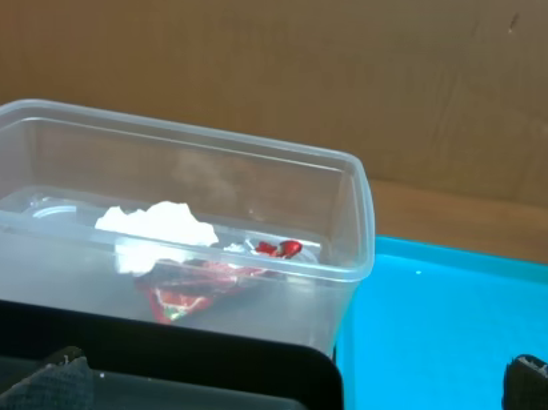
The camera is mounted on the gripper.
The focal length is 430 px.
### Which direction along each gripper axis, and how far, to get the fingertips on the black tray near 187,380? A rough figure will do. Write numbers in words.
left seventy-two millimetres, down one hundred forty-two millimetres and forward one hundred thirty-two millimetres

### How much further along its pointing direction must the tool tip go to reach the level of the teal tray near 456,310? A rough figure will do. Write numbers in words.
two hundred forty-four millimetres

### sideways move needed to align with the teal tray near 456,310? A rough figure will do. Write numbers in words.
right one hundred forty-one millimetres

